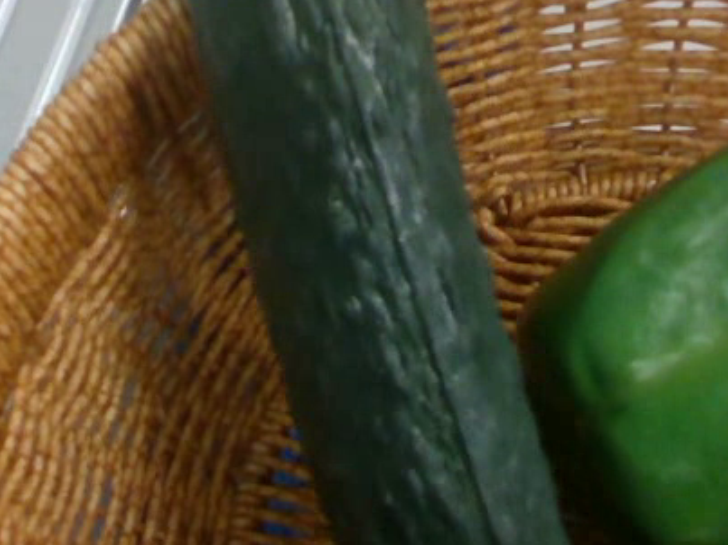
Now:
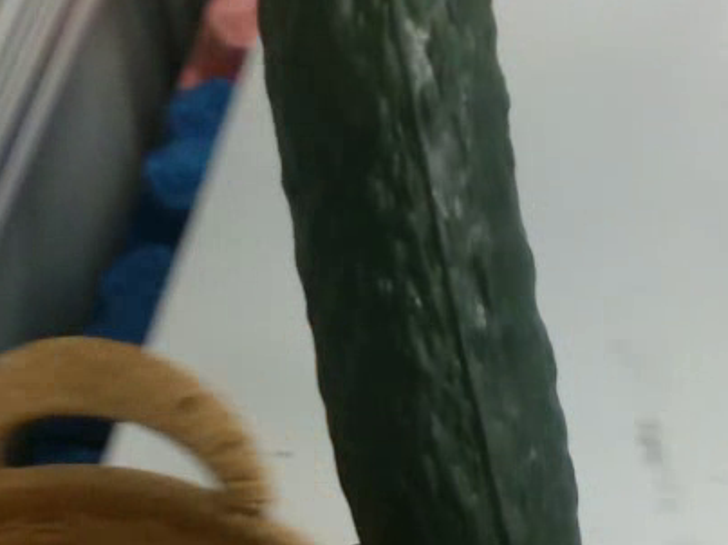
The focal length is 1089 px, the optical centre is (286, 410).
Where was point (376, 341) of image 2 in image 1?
moved
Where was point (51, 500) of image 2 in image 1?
out of view
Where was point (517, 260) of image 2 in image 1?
moved
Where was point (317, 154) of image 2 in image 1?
moved
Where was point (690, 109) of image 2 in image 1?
out of view
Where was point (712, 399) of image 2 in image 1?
out of view
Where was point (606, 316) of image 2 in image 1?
out of view
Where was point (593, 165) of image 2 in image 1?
out of view
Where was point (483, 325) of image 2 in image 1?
moved
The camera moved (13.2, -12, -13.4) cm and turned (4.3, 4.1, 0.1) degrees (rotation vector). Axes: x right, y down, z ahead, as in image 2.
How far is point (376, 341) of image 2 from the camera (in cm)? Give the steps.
Match in image 1: it moved, so can't triangulate
Depth by eye: about 13.0 cm
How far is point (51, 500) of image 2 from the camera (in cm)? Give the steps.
Match in image 1: out of view, so can't triangulate
Depth by eye: about 35.9 cm
